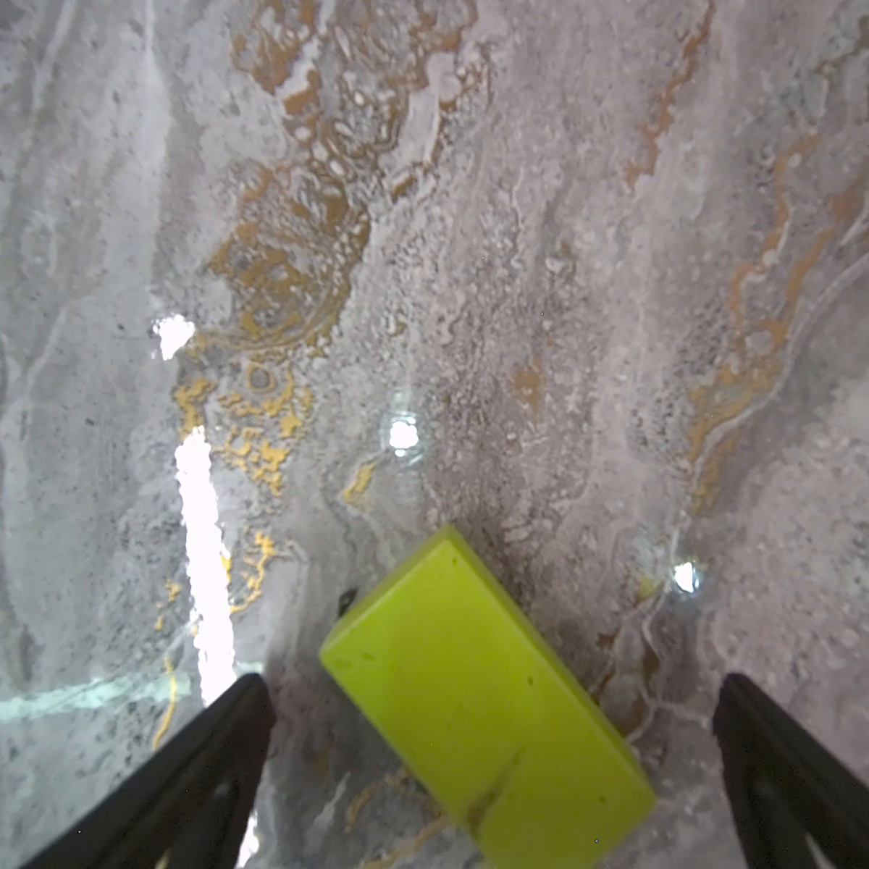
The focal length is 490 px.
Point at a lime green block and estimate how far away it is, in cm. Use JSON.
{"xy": [436, 653], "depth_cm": 8.5}
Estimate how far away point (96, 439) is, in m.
0.095
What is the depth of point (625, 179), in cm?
10.1
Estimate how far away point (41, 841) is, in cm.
9.6
